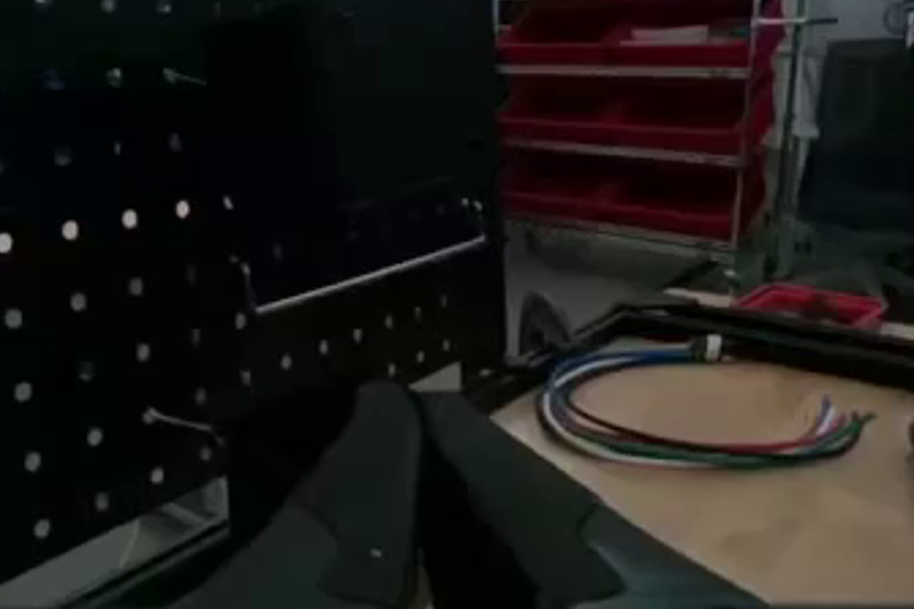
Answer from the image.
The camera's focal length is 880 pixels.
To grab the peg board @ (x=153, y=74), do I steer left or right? Pretty sure it's left.
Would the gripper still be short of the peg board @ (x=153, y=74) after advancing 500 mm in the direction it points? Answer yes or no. no
